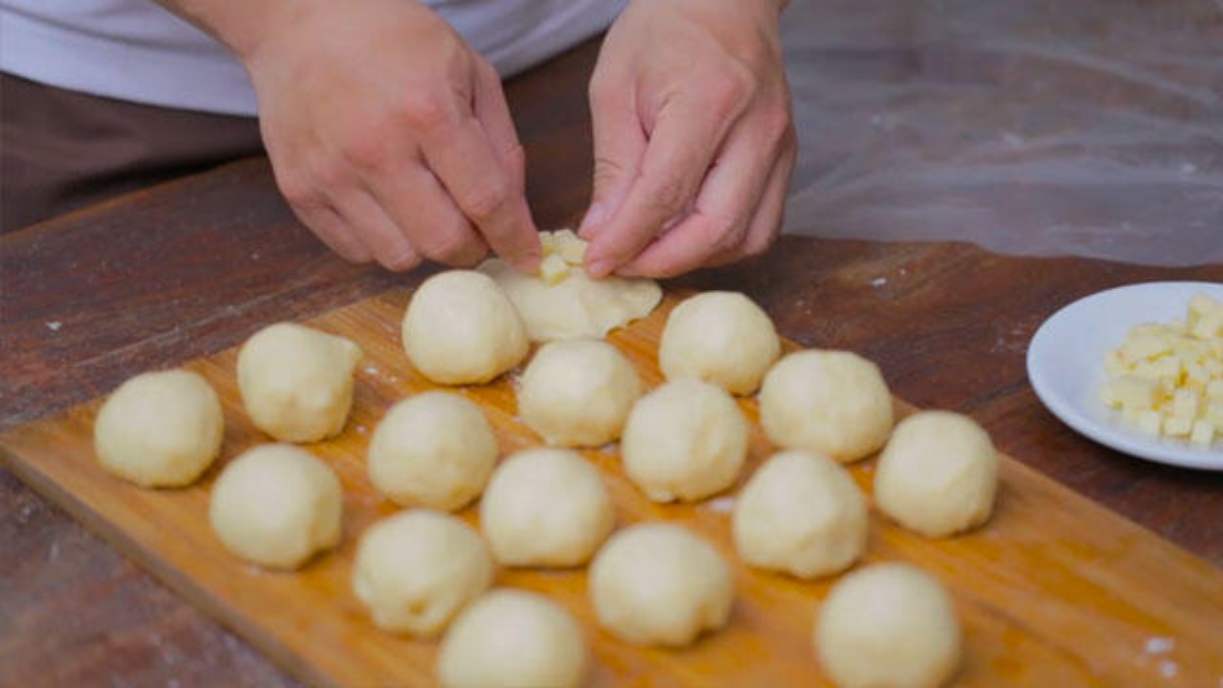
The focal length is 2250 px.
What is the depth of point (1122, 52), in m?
1.095
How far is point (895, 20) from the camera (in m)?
1.149
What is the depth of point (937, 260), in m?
0.924
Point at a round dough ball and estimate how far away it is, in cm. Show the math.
Position in the image: (419, 570)
Endpoints: (354, 591), (488, 551)
Size in pixels = sqrt((488 - 354)^2 + (591 - 551)^2) = 140 px
Actual size ≈ 4.5 cm
Depth = focal length * actual size / size in pixels = 2250 * 4.5 / 140 = 72.3 cm
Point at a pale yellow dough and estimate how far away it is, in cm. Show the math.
Position in the image: (574, 301)
Endpoints: (476, 268), (652, 308)
Size in pixels = sqrt((652 - 476)^2 + (308 - 268)^2) = 180 px
Actual size ≈ 7.0 cm
Depth = focal length * actual size / size in pixels = 2250 * 7.0 / 180 = 87.5 cm
